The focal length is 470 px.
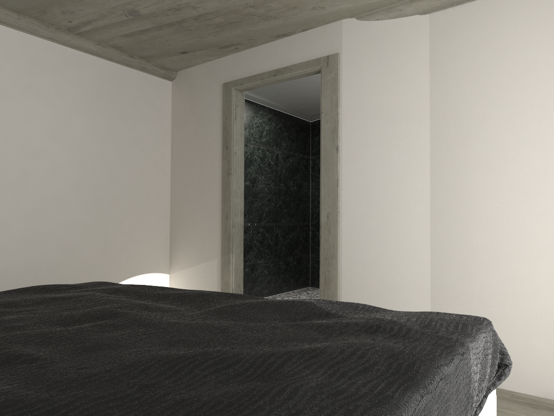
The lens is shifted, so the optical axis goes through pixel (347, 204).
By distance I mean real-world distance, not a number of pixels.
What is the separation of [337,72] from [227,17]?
39.5 inches

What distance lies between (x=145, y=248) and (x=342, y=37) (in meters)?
3.01

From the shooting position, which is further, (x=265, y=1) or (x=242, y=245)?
(x=242, y=245)

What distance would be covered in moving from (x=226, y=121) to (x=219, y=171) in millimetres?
519

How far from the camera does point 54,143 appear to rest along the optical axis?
4.17 meters

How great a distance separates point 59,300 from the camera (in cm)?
201

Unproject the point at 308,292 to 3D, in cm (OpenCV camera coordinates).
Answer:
(-62, 137, 739)

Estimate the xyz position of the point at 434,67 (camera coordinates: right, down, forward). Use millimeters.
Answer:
(651, -1021, 3539)

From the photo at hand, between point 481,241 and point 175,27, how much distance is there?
3.12m

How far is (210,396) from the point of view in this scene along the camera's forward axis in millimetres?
933

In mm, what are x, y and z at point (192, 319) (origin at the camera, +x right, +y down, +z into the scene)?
(-545, 402, 1655)

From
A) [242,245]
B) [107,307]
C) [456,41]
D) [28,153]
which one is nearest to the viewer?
[107,307]

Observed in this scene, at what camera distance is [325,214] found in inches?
155

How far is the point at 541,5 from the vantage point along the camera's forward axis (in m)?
3.09

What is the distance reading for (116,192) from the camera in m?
4.71

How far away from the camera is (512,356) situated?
3144mm

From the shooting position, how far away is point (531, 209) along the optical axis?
3.09 meters

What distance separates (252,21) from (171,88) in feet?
6.06

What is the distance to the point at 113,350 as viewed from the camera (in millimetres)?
1250

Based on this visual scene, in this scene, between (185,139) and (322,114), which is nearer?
(322,114)

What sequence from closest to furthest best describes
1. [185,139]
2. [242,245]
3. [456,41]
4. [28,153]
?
[456,41]
[28,153]
[242,245]
[185,139]

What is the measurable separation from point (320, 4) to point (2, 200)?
297 cm

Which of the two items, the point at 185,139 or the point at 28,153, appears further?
the point at 185,139
